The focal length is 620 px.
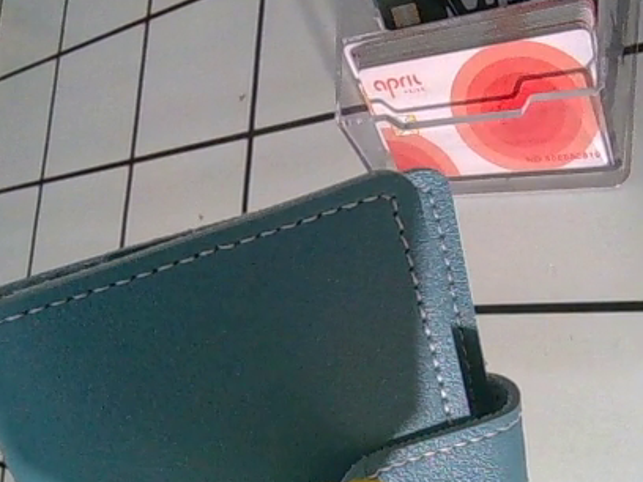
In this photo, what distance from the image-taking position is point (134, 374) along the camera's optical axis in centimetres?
8.8

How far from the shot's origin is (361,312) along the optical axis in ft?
0.289

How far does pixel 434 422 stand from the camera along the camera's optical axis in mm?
93

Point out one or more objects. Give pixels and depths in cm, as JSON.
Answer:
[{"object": "whitish-pink card", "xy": [492, 100], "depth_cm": 22.9}]

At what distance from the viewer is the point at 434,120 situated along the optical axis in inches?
9.36

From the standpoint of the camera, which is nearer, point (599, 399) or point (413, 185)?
point (413, 185)

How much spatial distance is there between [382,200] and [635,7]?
0.700ft

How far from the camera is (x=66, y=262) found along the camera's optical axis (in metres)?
0.421

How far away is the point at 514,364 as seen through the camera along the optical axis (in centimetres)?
23.9

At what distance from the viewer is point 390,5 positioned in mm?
256

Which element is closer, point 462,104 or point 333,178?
point 462,104

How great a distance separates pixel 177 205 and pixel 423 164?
0.167m

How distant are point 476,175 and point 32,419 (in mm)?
206

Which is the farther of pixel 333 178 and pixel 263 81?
pixel 263 81

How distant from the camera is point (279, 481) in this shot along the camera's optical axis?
9.2 centimetres

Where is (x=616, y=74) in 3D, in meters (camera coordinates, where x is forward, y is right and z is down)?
(0.234, 0.110, -0.062)

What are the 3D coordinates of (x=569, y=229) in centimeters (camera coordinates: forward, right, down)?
(24.0, 9.6, -0.4)
